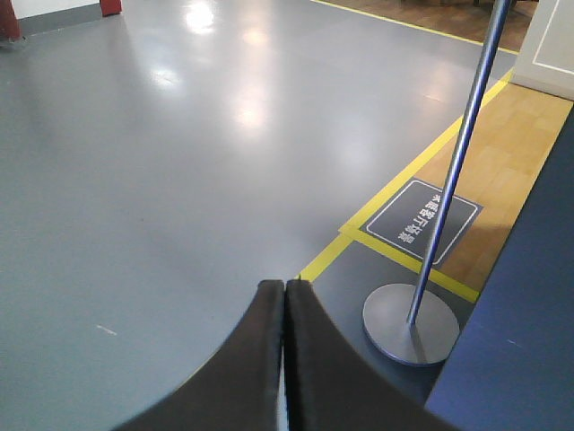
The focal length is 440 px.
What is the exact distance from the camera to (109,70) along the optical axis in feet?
8.848

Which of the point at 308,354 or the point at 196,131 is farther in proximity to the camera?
the point at 196,131

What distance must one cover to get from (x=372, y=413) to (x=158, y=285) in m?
1.387

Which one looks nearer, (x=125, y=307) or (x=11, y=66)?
(x=125, y=307)

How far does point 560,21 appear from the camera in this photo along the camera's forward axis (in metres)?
2.530

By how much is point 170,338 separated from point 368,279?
62.8 cm

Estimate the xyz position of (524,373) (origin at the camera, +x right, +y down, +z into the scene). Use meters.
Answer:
(0.324, 0.236, 0.620)

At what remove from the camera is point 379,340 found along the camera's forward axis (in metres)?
1.213

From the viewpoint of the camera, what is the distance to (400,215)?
1707 mm

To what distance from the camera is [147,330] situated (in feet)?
4.048

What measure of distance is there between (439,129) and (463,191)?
20.51 inches

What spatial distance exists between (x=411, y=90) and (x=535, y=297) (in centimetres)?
228.5

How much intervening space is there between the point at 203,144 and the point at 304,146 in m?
0.471

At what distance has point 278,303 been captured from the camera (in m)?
0.101

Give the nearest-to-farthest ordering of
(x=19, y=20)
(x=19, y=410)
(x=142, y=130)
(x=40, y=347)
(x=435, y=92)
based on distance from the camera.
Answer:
(x=19, y=410)
(x=40, y=347)
(x=142, y=130)
(x=435, y=92)
(x=19, y=20)

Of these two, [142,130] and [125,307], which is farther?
[142,130]

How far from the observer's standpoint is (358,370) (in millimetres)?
77

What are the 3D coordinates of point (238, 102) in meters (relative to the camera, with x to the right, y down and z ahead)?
(-0.273, -0.541, 2.429)

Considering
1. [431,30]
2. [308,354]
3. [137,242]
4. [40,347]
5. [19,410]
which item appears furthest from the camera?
[431,30]

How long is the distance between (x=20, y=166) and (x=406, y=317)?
5.311ft

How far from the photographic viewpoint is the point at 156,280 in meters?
1.385

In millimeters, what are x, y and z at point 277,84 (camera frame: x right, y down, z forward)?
(-63, -692, 2633)

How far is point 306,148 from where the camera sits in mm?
2076
